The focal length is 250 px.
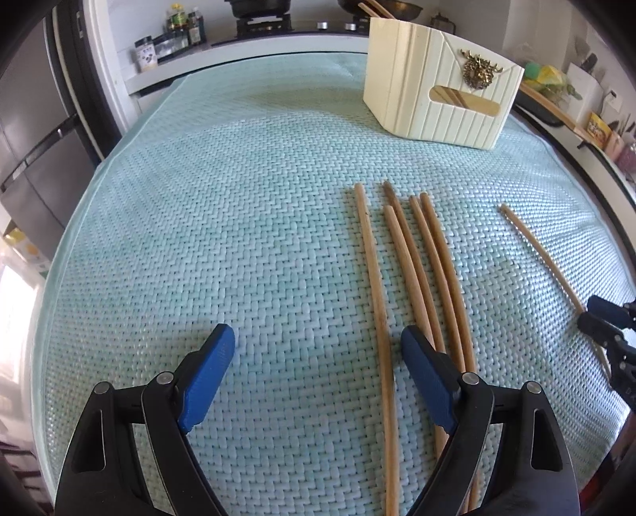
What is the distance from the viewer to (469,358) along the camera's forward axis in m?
0.106

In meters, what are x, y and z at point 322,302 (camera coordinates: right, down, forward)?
(0.003, 0.021, 0.127)

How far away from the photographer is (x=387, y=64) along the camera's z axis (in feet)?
0.580

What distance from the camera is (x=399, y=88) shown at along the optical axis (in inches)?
6.93

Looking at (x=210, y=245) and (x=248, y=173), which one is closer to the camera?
(x=210, y=245)

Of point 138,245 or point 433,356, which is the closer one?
point 433,356

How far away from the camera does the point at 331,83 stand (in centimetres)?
31.3

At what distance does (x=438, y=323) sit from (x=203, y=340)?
12.5 centimetres

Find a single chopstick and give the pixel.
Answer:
[541, 253]

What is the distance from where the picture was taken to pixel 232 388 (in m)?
0.102

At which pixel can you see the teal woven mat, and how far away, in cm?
[218, 198], 17.0 cm

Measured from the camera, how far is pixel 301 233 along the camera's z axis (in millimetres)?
151

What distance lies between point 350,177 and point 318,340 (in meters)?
0.124

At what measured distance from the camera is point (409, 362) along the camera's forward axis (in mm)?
100

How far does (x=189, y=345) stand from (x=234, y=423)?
4.7 cm

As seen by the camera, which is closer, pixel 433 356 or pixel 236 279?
pixel 433 356

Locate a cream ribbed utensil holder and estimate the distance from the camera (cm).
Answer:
(437, 106), 18.1 cm

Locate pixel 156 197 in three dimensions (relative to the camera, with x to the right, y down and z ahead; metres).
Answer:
(-0.138, -0.057, 0.174)

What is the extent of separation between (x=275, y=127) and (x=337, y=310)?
200 millimetres

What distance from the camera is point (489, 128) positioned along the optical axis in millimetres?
194
